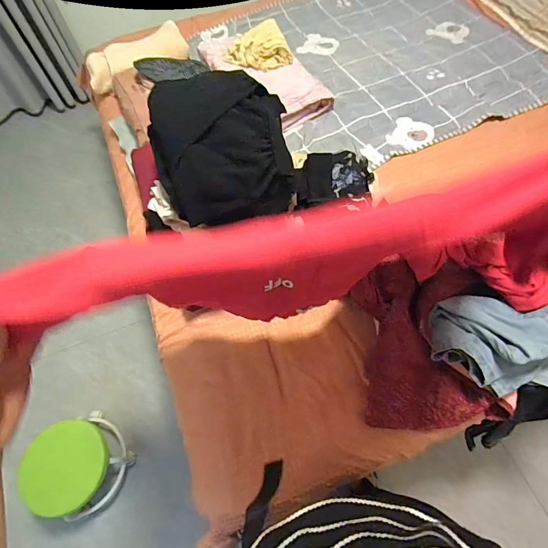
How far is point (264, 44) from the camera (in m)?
1.21
